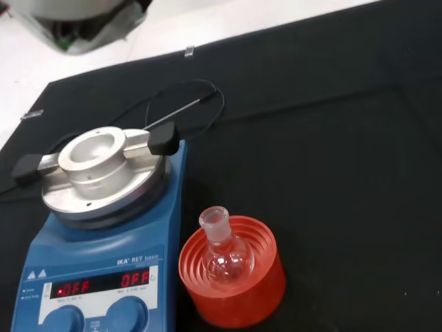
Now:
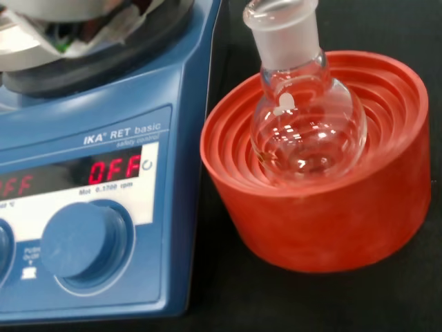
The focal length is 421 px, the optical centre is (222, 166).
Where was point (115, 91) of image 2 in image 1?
[132, 233]
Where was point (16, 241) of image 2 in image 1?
[85, 317]
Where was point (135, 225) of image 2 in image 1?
[148, 309]
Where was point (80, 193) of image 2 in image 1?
[118, 292]
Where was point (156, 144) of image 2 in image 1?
[156, 266]
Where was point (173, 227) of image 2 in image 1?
[167, 310]
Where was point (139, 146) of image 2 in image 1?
[147, 267]
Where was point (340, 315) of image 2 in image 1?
out of view
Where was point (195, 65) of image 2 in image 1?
[173, 217]
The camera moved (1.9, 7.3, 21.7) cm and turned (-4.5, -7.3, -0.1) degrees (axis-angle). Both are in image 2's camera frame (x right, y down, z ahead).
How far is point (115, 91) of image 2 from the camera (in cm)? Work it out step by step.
Same point in image 1: (132, 233)
Lens distortion: small
Corrected for the turn = (132, 233) rotated by (4.5, 7.3, 0.1) degrees = (187, 198)
Parallax in y = 198 - 91 = 107 px
Pixels from centre = 198 - 166 = 32 px
Depth = (focal length × move down - pixels from centre × move ahead) / parallax = (421 × 7.3 - 32 × 21.7) / 107 = (3073.3 - 694.4) / 107 = 2378.9 / 107 = 22.2 cm
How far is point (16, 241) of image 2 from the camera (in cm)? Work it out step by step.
Same point in image 1: (85, 317)
Lens distortion: small
Corrected for the turn = (85, 317) rotated by (4.5, 7.3, 0.1) degrees = (145, 276)
Parallax in x = 145 - 16 = 129 px
Pixels from centre = 145 - 222 = -77 px
Depth = (focal length × move right - pixels from centre × move ahead) / parallax = (421 × 1.9 - (-77) × 21.7) / 129 = (799.9 - (-1670.9)) / 129 = 2470.8 / 129 = 19.2 cm
